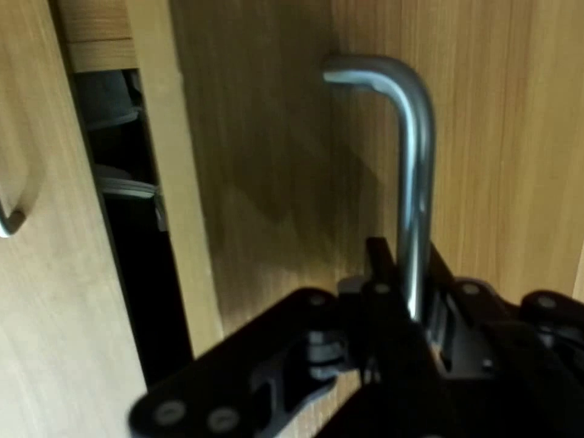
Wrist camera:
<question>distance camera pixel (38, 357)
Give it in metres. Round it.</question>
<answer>about 0.34 metres</answer>
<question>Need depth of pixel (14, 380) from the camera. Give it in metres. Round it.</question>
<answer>about 0.35 metres</answer>
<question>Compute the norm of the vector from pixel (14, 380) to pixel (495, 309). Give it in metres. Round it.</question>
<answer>about 0.36 metres</answer>
